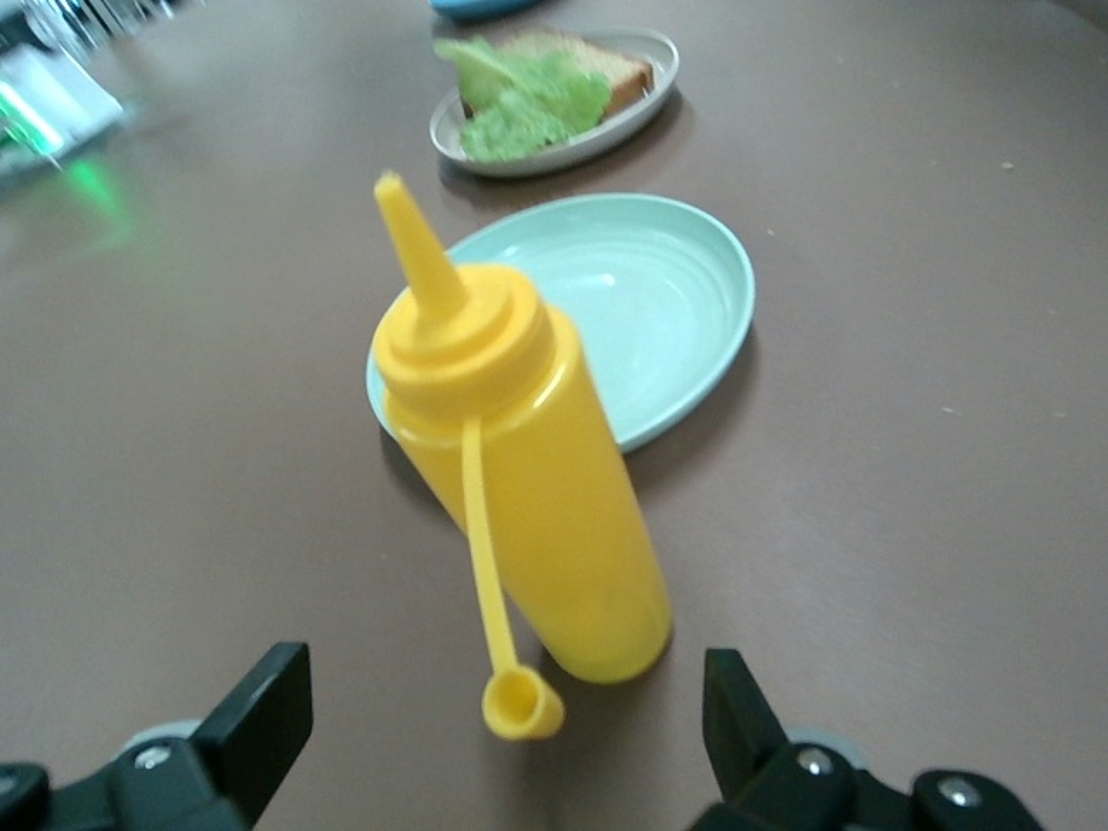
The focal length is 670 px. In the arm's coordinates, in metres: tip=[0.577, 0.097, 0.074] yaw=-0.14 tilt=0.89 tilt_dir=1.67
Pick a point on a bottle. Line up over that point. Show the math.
Bottle: pixel (521, 470)
Going straight down, the gripper lands at: (593, 752)
Gap right in the picture ≈ 0.017 m (measured parallel to the ground, though from here the point appears left of the landing spot)
Gap up in the picture ≈ 0.022 m
Picture right, in the arm's axes = (cos(yaw), sin(yaw)) = (cos(-0.14), sin(-0.14)) = (0.990, -0.140)
Picture up, in the arm's axes = (-sin(yaw), cos(yaw)) = (0.140, 0.990)
Move = gap right × picture right + gap up × picture up = 0.017 × (0.990, -0.140) + 0.022 × (0.140, 0.990) = (0.020, 0.019) m
New position = tip + move = (0.577, 0.097) + (0.020, 0.019) = (0.597, 0.116) m
Length of the move = √(0.020² + 0.019²) = 0.028 m
Lined up before the move (within 0.02 m)? 0.028 ≥ 0.02, so no
